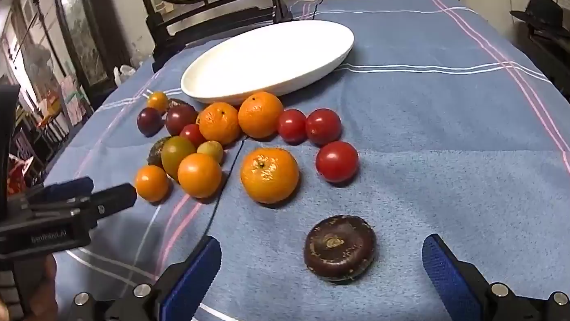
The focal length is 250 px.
In terms of distance to the camera, which is greater: the red tomato at (338, 160) or the white plate?
A) the white plate
B) the red tomato

A)

For my lab report, what is the width of the orange at (270, 171)?
A) 4.2 centimetres
B) 7.0 centimetres

A)

Looking at the picture, what's the actual width of the red tomato at (338, 160)?
A) 3.0 centimetres
B) 5.0 centimetres

A)

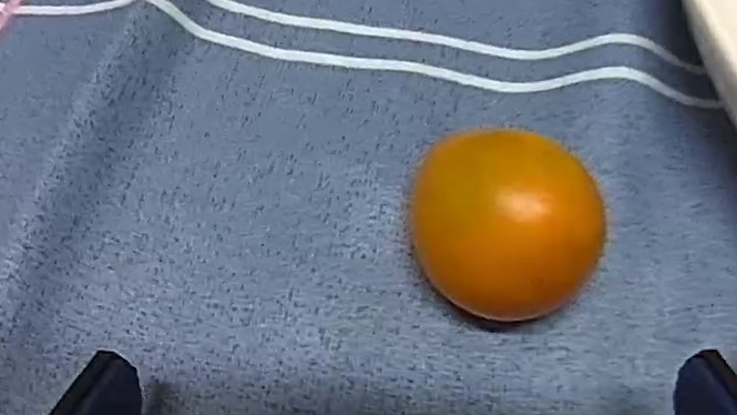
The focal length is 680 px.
For my lab report, what is the width of the small orange fruit at (504, 211)?
A) 3.8 centimetres
B) 11.9 centimetres
C) 5.5 centimetres
D) 8.1 centimetres

A)

